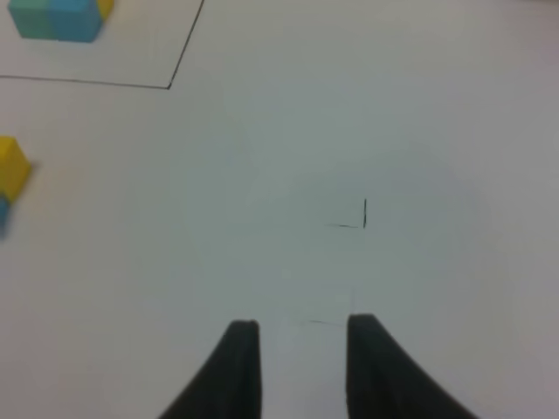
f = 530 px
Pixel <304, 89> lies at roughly 55.4 cm from the camera.
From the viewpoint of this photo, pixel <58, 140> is 49.8 cm away.
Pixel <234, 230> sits 43.9 cm from the camera.
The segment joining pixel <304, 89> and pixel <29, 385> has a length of 36.6 cm.
